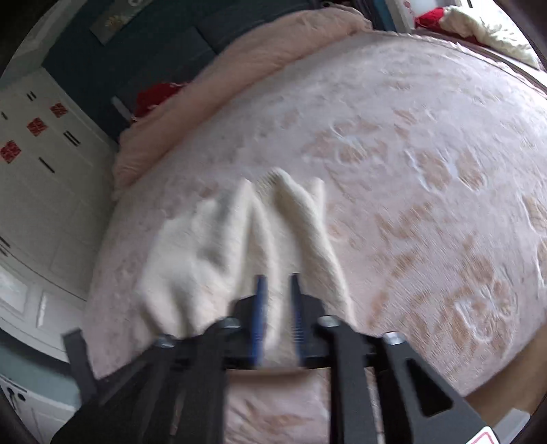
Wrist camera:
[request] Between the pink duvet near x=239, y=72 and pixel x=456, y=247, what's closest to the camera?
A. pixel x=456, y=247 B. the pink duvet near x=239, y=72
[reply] A
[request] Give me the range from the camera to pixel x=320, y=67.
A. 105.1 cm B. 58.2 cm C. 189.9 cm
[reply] B
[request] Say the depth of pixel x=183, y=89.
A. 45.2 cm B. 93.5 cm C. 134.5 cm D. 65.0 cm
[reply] B
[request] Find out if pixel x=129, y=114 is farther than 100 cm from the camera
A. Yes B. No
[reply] A
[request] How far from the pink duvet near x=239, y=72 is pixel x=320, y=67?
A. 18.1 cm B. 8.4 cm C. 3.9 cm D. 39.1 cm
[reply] D
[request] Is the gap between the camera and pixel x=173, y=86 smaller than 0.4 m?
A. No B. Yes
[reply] A
